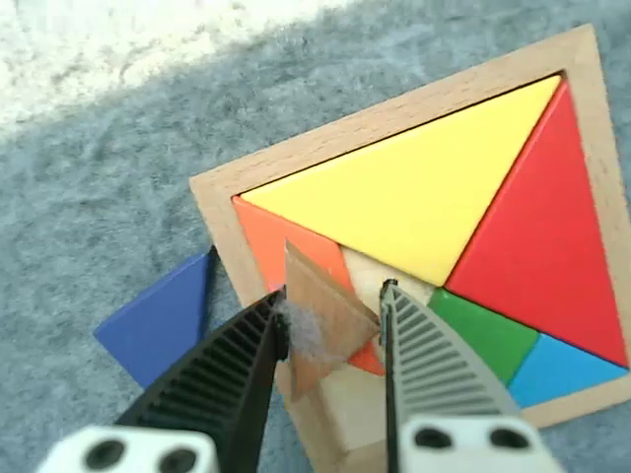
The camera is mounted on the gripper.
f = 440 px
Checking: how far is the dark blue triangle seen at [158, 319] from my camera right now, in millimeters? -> ~140 millimeters.
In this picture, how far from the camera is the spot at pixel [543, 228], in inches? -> ~5.2 inches.
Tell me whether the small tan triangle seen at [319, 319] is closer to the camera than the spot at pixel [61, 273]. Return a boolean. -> True
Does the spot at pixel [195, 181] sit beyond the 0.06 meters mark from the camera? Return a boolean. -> True
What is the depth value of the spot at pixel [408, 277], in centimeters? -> ~14.0 centimeters.
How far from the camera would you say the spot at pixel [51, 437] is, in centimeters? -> ~15.7 centimeters.
